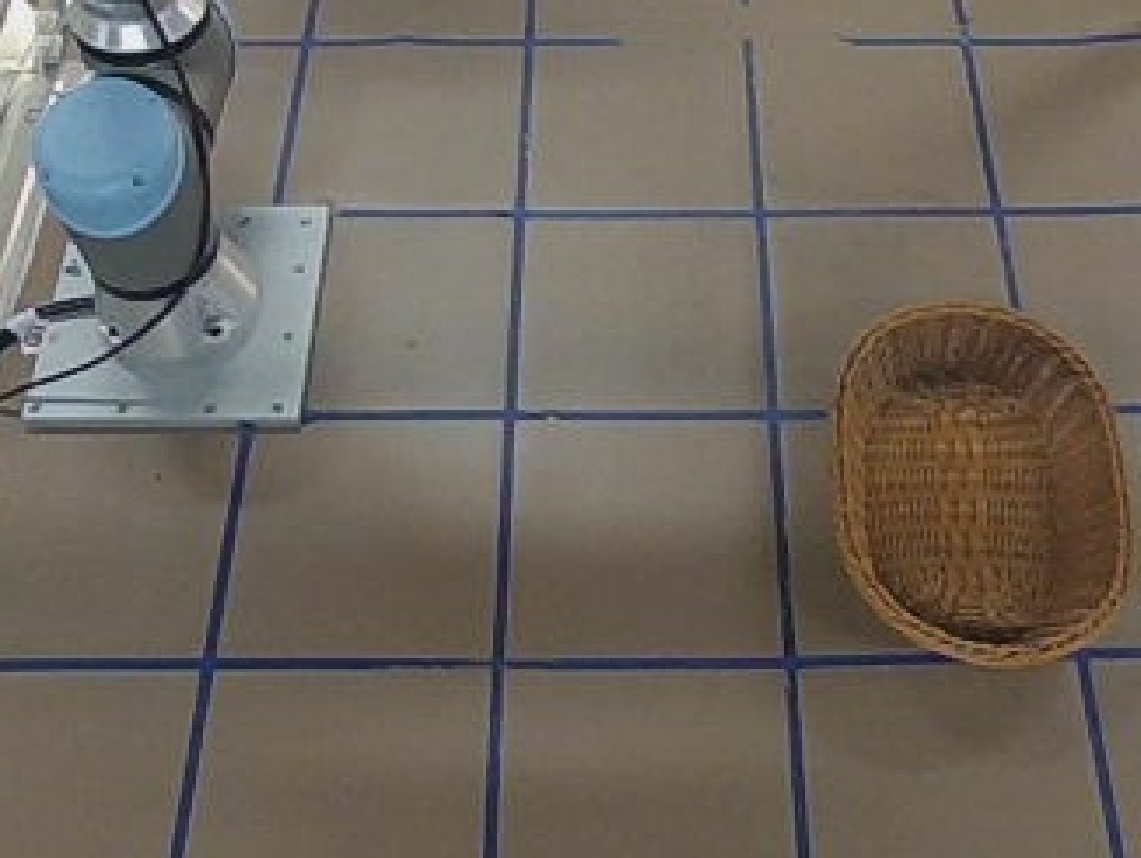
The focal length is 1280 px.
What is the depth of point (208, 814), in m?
1.005
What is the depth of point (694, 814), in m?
1.002
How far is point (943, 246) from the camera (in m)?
1.275
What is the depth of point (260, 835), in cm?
99.7
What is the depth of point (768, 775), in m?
1.017
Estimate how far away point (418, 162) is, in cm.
134.1
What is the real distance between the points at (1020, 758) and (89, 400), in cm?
87.2
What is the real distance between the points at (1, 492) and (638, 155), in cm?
69.7
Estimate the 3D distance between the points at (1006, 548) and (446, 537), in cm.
48.1
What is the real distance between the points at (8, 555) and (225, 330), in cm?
27.1
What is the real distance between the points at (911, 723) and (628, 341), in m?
0.442
